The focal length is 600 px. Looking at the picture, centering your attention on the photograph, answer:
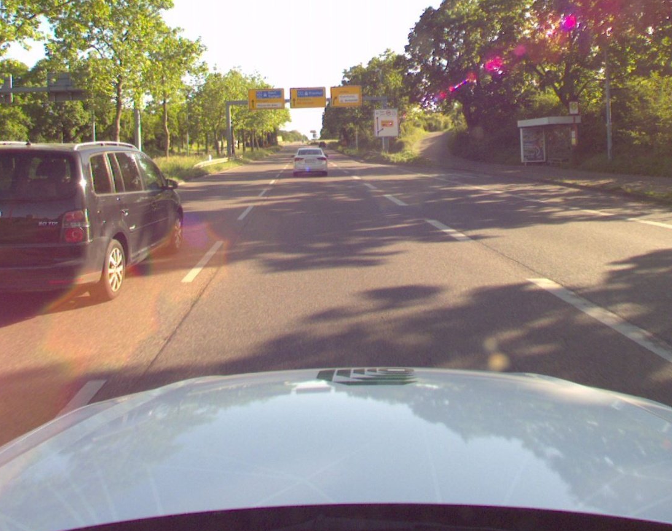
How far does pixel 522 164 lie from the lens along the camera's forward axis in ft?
103

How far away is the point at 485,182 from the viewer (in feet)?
73.3

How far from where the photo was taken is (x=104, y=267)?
20.3ft

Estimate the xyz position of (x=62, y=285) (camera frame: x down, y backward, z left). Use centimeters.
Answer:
(14, -528, 231)

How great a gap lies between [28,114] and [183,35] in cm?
4052

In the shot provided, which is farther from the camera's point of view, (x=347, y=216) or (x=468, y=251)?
(x=347, y=216)

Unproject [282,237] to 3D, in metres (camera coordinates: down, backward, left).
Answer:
(-0.47, -9.89, 0.88)

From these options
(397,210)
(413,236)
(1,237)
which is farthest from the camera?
(397,210)

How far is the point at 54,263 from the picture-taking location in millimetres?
5141

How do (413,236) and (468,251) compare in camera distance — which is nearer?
(468,251)

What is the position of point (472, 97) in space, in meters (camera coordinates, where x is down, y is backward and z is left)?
(-10.42, -36.29, -8.64)

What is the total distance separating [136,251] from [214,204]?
875cm

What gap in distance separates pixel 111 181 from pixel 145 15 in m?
27.2

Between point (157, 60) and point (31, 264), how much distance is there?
1482 inches

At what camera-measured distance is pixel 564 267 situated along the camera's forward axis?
7113 millimetres

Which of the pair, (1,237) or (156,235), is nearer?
(1,237)

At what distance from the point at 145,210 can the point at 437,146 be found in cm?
4454

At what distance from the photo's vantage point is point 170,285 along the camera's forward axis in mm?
6655

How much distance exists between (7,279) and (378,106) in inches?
2389

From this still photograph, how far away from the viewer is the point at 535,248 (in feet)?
27.6

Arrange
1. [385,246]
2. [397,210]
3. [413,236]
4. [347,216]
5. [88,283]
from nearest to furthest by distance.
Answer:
[88,283] < [385,246] < [413,236] < [347,216] < [397,210]

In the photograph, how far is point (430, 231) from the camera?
10269 mm

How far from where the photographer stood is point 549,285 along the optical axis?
628cm
